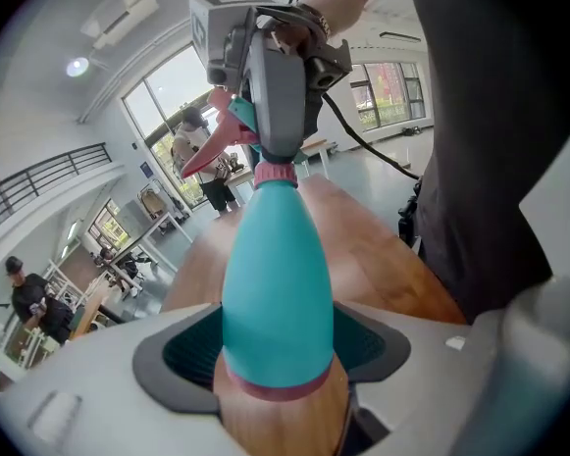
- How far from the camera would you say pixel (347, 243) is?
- around 0.277 meters
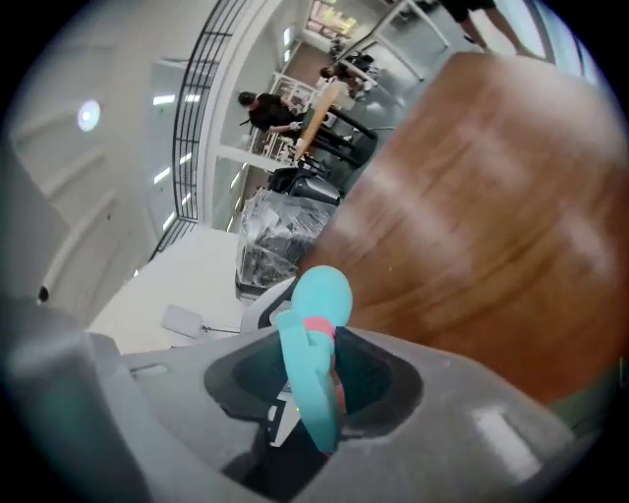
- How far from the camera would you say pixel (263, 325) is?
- around 0.167 meters
